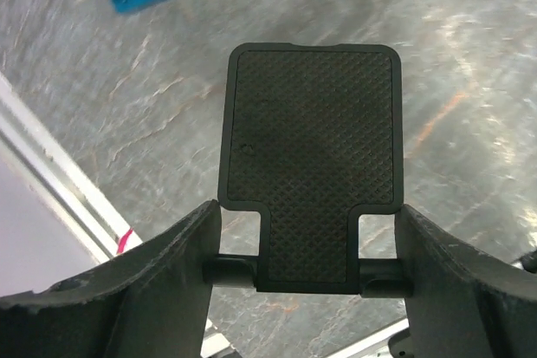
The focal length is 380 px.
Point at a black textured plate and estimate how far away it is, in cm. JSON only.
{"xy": [313, 156], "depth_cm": 14.4}
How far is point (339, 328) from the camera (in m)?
0.357
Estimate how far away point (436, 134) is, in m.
0.301
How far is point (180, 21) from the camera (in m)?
0.266
